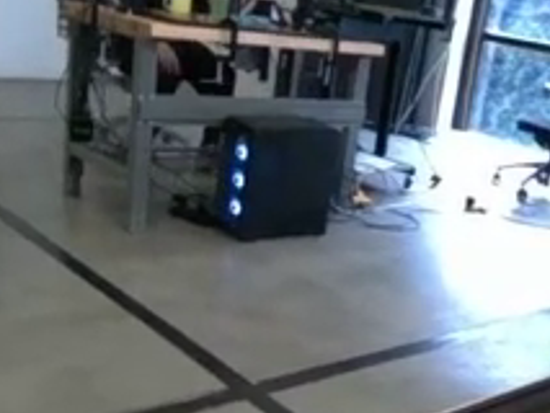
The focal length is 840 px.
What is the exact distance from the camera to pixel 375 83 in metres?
4.46

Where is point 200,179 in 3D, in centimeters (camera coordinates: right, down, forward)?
(-30.7, -10.6, 365.8)

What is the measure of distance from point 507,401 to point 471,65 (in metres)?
5.28

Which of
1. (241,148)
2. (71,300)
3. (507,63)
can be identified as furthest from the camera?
(507,63)

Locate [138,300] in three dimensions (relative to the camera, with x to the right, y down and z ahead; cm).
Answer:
(-43.3, 30.8, 273.9)

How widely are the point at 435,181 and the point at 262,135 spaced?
1.74 metres

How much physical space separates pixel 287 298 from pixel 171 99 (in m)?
0.89

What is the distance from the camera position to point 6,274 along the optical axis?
9.488 feet

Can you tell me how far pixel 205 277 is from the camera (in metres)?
2.99

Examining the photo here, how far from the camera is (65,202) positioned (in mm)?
3666

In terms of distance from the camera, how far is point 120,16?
3.05 metres

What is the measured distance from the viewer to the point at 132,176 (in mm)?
3240

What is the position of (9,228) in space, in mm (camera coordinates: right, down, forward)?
(-1002, 94, 3328)

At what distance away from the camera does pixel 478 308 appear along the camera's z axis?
295.1cm

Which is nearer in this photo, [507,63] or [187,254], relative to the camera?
[187,254]

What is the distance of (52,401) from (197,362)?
43.2 cm

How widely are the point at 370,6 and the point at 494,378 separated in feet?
6.23

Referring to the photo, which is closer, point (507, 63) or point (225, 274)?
point (225, 274)

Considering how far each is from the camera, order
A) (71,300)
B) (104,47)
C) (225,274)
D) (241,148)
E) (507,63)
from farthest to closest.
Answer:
1. (507,63)
2. (104,47)
3. (241,148)
4. (225,274)
5. (71,300)

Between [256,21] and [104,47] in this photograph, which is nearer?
[256,21]

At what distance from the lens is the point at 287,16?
3.52 metres

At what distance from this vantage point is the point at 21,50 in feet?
18.06

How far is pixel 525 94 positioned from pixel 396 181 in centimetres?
146.0
